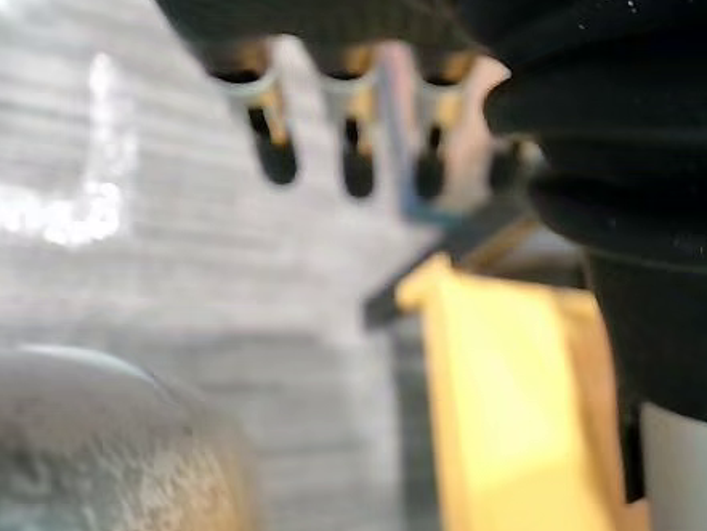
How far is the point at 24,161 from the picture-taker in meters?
0.51

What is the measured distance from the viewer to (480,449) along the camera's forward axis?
1.320ft

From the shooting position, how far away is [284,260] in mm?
586

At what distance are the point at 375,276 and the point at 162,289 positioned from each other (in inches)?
10.21

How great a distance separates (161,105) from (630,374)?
638 millimetres

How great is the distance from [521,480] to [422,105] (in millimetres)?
376

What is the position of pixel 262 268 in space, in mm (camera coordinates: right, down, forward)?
(-107, 5, 570)

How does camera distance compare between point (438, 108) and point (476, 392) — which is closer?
point (438, 108)

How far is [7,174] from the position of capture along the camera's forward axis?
500mm

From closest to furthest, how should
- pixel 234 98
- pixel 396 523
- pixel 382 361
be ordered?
1. pixel 234 98
2. pixel 396 523
3. pixel 382 361

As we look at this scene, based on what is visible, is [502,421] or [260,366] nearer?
[502,421]

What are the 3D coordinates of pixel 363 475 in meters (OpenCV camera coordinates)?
(0.011, 0.234, 0.520)

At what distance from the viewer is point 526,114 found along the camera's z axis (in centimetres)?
6.2

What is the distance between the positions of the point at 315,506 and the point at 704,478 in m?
0.49

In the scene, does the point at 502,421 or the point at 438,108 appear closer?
the point at 438,108

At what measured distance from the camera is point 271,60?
0.397ft

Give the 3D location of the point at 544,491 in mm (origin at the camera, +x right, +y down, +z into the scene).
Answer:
(168, 200, 407)

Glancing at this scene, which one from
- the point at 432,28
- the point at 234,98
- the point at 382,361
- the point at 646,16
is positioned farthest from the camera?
the point at 382,361

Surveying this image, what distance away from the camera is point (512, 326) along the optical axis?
1.513ft

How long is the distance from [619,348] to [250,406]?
1.570ft

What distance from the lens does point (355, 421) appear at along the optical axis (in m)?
0.54

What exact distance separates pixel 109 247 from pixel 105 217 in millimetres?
35

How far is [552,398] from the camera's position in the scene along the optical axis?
449 millimetres
